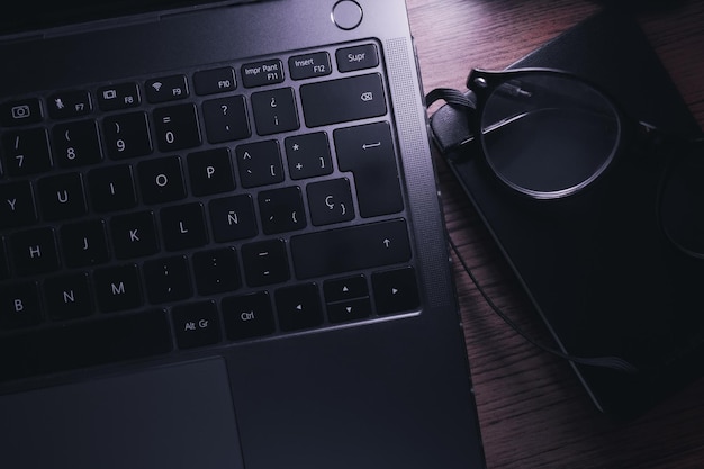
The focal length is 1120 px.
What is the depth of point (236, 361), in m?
0.376
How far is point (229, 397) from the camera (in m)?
0.377
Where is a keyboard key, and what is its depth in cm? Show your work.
Location: (350, 249)
Edge pixels: (292, 258), (408, 240)
Size in the image = √((408 − 292)² + (258 − 240)²) = 117 px
True size ≈ 3.9 cm
Depth = focal length × true size / size in the image = 1120 × 3.9 / 117 = 37.3 cm
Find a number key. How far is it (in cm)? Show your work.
Location: (77, 144)
Edge pixels: (53, 144), (99, 143)
Size in the image = √((99 − 53)² + (144 − 143)²) = 46 px
True size ≈ 1.5 cm
Depth = focal length × true size / size in the image = 1120 × 1.5 / 46 = 36.5 cm
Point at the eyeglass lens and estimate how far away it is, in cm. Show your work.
Location: (548, 134)
Edge pixels: (481, 127), (617, 141)
Size in the image = √((617 − 481)² + (141 − 127)²) = 137 px
True size ≈ 5.0 cm
Depth = focal length × true size / size in the image = 1120 × 5.0 / 137 = 40.9 cm
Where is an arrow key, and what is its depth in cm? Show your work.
Location: (396, 290)
Edge pixels: (373, 291), (417, 289)
Size in the image = √((417 − 373)² + (291 − 289)²) = 44 px
True size ≈ 1.5 cm
Depth = focal length × true size / size in the image = 1120 × 1.5 / 44 = 38.2 cm
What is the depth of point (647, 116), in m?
0.410
